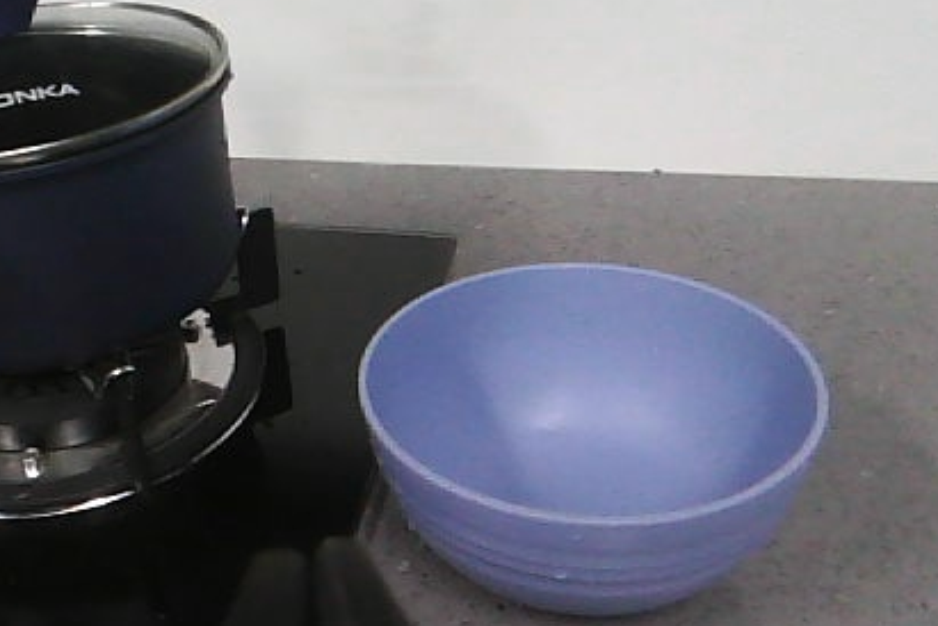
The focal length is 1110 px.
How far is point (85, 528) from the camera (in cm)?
42.8
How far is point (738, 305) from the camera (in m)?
0.40
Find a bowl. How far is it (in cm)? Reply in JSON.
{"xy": [596, 432], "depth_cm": 43.5}
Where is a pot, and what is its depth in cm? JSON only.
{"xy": [14, 163], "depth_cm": 36.4}
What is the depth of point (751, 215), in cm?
60.4
